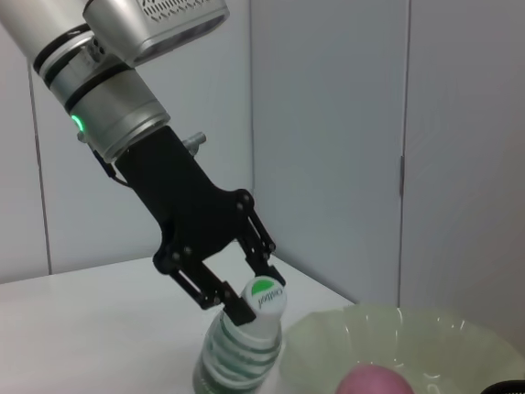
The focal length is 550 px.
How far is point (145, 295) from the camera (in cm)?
76.8
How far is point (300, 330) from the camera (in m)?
0.55
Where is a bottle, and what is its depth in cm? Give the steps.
Position in the image: (238, 356)
Endpoints: (209, 327), (279, 351)
Size in the image = sqrt((279 - 209)**2 + (351 - 327)**2) = 74 px
Physical size ~ 5.8 cm
Depth = focal length * physical size / size in the image = 550 * 5.8 / 74 = 43.1 cm
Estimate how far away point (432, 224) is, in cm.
59.4
